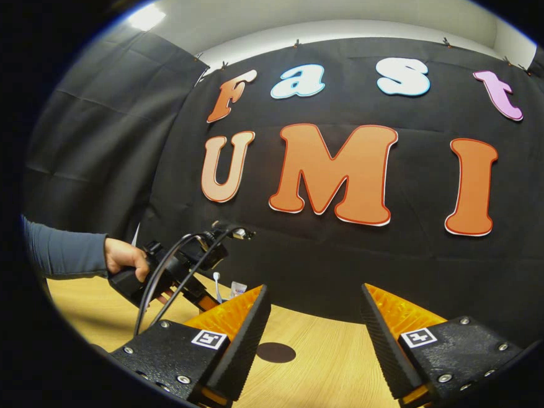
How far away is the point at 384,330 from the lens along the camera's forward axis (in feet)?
0.23

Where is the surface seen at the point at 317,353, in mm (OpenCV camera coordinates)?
(79, 397, 331)

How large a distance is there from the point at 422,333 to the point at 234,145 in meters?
0.78

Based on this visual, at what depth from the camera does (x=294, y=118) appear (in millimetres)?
596

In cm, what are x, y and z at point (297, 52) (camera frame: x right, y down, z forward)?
(6.5, -79.6, 66.2)

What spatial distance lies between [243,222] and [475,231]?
0.69 metres

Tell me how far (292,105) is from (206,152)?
44.8 cm

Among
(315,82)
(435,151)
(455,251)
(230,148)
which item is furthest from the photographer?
(230,148)

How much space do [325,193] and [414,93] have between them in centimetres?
43.9

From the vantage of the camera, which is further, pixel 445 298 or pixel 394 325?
pixel 445 298

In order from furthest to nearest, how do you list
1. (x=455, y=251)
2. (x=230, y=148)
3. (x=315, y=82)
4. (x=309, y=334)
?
1. (x=230, y=148)
2. (x=315, y=82)
3. (x=309, y=334)
4. (x=455, y=251)

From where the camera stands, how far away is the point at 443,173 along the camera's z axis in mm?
336

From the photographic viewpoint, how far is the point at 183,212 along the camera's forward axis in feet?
2.88

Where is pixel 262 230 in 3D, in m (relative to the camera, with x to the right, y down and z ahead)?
(-0.031, 0.096, 0.622)

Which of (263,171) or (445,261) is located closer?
(445,261)

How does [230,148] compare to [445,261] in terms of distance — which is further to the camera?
[230,148]

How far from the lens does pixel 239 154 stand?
70.7cm

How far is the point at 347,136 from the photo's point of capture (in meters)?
0.49

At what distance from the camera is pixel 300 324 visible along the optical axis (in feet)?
1.56

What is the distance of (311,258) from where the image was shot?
0.53 meters

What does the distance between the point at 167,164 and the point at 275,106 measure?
619 mm

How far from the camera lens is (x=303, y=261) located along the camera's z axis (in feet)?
1.77

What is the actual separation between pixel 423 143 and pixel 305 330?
2.128 ft
